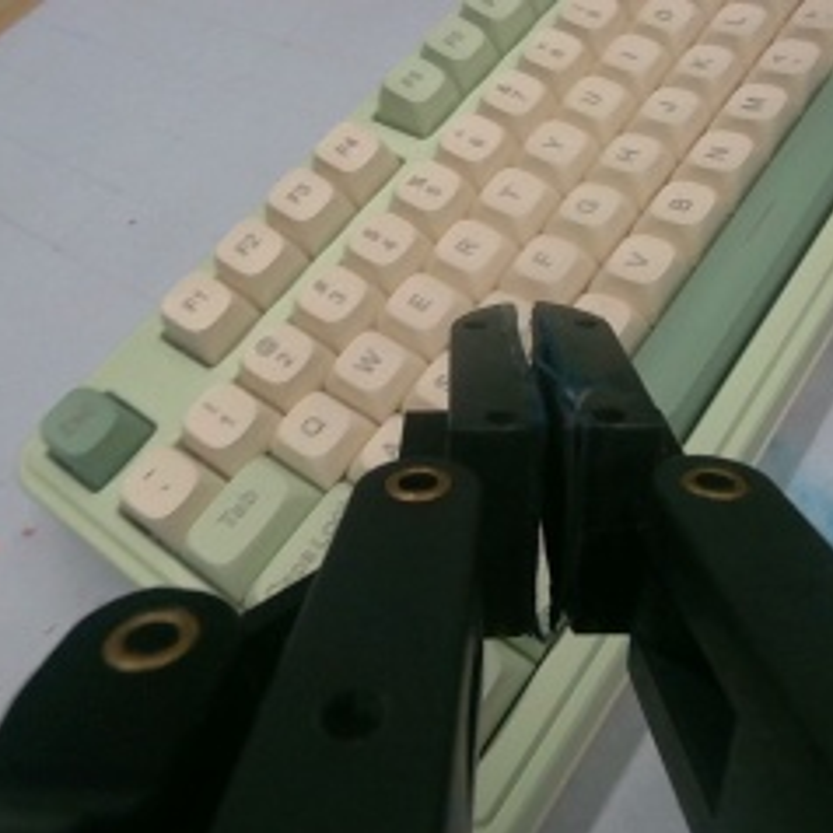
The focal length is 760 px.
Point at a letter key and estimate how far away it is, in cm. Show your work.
Position in the image: (512, 194)
Edge pixels: (489, 186), (543, 218)
Apparent size = √((543 − 489)² + (218 − 186)²) = 63 px
Real size ≈ 1.6 cm
Distance = focal length × real size / apparent size = 760 × 1.6 / 63 = 19.3 cm
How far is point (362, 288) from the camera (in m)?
0.176
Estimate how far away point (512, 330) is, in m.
0.108
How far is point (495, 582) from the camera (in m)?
0.087
